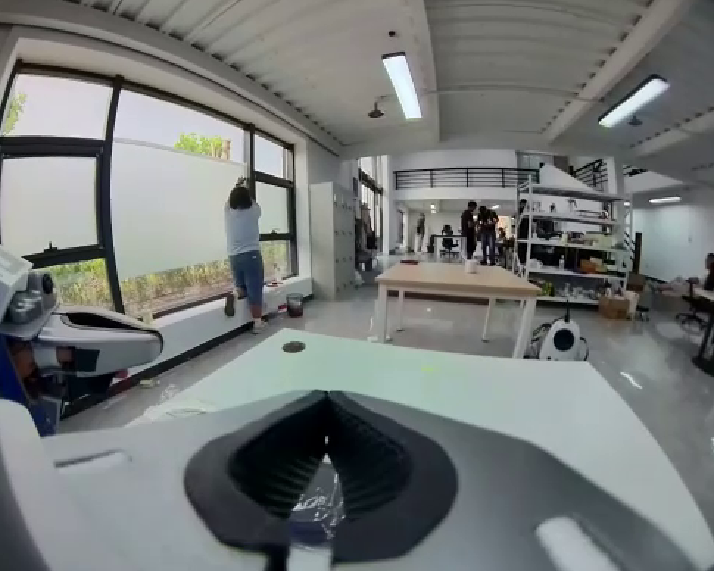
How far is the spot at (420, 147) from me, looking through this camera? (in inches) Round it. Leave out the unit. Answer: 137
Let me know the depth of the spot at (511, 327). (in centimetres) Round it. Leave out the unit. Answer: 240
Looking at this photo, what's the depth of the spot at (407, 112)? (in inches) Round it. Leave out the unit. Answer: 87
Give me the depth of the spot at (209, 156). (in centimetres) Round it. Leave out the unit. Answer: 189
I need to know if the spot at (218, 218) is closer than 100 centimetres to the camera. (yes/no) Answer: No
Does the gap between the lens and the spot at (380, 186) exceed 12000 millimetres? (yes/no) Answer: No
